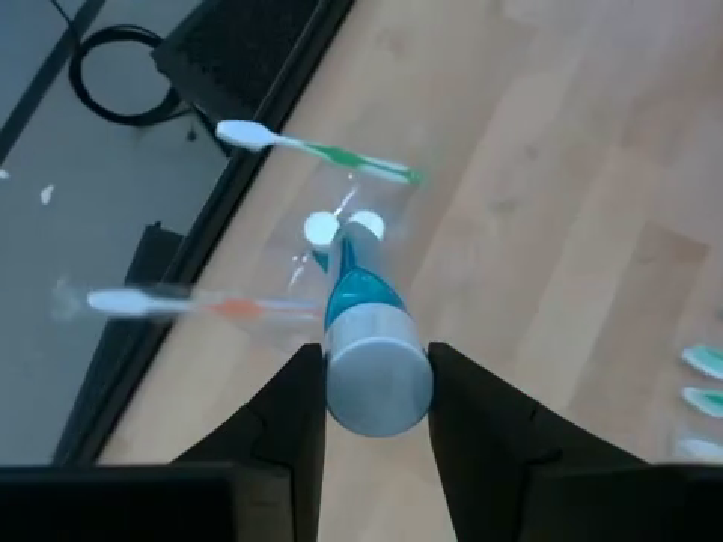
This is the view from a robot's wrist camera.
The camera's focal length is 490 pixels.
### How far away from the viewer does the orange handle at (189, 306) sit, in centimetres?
About 27.4 centimetres.

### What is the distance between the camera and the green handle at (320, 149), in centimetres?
Depth: 30.7 centimetres.

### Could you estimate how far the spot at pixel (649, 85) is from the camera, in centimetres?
Its depth is about 40.9 centimetres.

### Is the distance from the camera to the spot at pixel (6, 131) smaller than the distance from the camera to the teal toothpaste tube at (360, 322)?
no

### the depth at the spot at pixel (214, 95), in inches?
Depth: 29.1 inches.

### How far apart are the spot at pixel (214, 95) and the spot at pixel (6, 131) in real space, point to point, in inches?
Around 40.8 inches.

